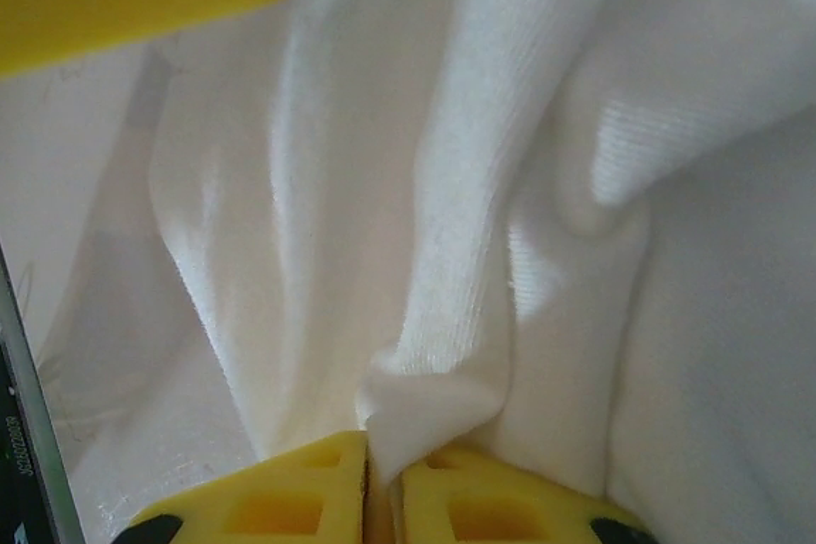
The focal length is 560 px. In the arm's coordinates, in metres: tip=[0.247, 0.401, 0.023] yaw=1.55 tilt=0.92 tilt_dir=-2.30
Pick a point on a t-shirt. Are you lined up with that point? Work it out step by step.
T-shirt: pixel (493, 203)
Where the gripper would land if lowered vertically: (415, 450)
Error right in the picture: about 0.022 m
Error up in the picture: about 0.040 m
Picture right, in the arm's axes = (cos(yaw), sin(yaw)) = (cos(1.55), sin(1.55)) = (0.021, 1.000)
Picture up, in the arm's axes = (-sin(yaw), cos(yaw)) = (-1.000, 0.021)
Move = error right * picture right + error up * picture up = 0.022 * (0.021, 1.000) + 0.040 * (-1.000, 0.021) = (-0.040, 0.023) m
Target = tip + move = (0.247, 0.401) + (-0.040, 0.023) = (0.207, 0.424) m
Distance to move = sqrt((-0.040)^2 + 0.023^2) = 0.046 m
Lined up (within 0.02 m)? 0.046 >= 0.02, so no
